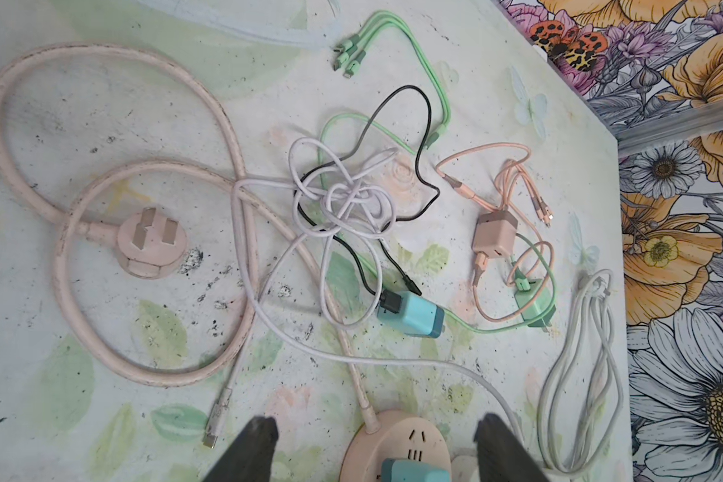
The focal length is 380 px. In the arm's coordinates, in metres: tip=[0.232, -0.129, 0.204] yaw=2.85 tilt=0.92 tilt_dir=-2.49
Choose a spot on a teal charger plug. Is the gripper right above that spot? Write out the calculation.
Teal charger plug: at (406, 313)
Where the gripper would land: (186, 370)
Gap right in the picture ≈ 0.156 m
Gap up in the picture ≈ 0.034 m
Picture right, in the arm's axes = (cos(yaw), sin(yaw)) = (cos(2.85), sin(2.85)) = (-0.958, 0.287)
Picture up, in the arm's axes = (-sin(yaw), cos(yaw)) = (-0.287, -0.958)
Move = gap right × picture right + gap up × picture up = 0.156 × (-0.958, 0.287) + 0.034 × (-0.287, -0.958) = (-0.159, 0.012) m
New position = tip + move = (0.232, -0.129) + (-0.159, 0.012) = (0.073, -0.117) m
Length of the move = √((-0.159)² + 0.012²) = 0.159 m
Lined up (within 0.02 m)? 0.159 ≥ 0.02, so no
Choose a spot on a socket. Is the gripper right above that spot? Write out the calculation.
Socket: at (406, 438)
Where the gripper would land: (186, 370)
Gap right in the picture ≈ 0.164 m
Gap up in the picture ≈ -0.059 m
Picture right, in the arm's axes = (cos(yaw), sin(yaw)) = (cos(2.85), sin(2.85)) = (-0.958, 0.287)
Picture up, in the arm's axes = (-sin(yaw), cos(yaw)) = (-0.287, -0.958)
Move = gap right × picture right + gap up × picture up = 0.164 × (-0.958, 0.287) + (-0.059) × (-0.287, -0.958) = (-0.140, 0.104) m
New position = tip + move = (0.232, -0.129) + (-0.140, 0.104) = (0.092, -0.025) m
Length of the move = √((-0.140)² + 0.104²) = 0.174 m
Lined up (within 0.02 m)? 0.174 ≥ 0.02, so no
